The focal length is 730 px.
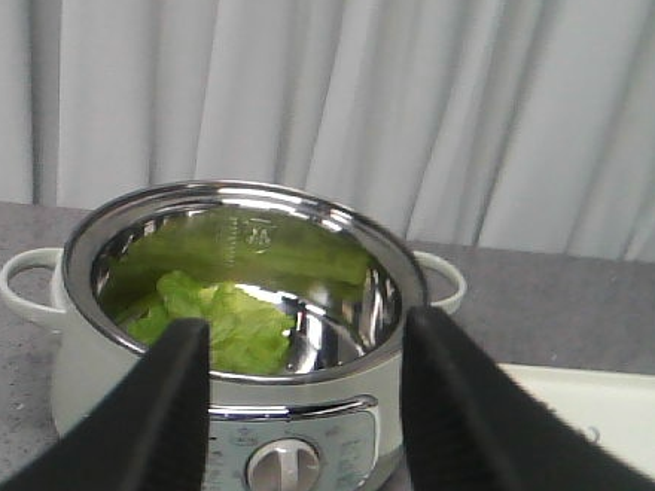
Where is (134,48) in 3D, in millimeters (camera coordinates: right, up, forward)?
(-193, 197, 717)

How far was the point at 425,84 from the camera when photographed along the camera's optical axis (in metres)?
0.774

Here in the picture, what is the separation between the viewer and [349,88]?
74.9 cm

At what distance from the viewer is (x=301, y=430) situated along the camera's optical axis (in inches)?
15.62

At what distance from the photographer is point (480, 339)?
69.3cm

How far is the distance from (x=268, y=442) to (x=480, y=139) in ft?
1.679

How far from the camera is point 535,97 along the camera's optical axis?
785 millimetres

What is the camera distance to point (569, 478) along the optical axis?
0.246 ft

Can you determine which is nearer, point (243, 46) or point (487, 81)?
point (243, 46)

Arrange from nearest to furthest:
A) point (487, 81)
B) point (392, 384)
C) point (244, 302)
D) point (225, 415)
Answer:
point (225, 415), point (392, 384), point (244, 302), point (487, 81)

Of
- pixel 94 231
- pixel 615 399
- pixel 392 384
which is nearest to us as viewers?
pixel 392 384

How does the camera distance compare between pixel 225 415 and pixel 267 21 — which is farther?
pixel 267 21

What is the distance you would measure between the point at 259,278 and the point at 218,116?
0.752 feet

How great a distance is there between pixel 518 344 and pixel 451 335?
616mm

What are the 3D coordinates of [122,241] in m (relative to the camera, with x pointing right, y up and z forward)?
(-0.141, 0.002, 0.506)

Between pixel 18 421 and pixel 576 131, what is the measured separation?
0.609 m

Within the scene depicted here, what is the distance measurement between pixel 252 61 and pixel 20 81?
0.232 meters

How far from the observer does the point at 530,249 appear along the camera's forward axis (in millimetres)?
876

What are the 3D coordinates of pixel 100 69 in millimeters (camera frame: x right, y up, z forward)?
(-226, 175, 715)

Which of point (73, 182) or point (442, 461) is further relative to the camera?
point (73, 182)

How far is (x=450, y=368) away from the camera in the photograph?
9.8 cm

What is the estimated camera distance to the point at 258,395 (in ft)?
1.274

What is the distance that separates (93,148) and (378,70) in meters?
0.309
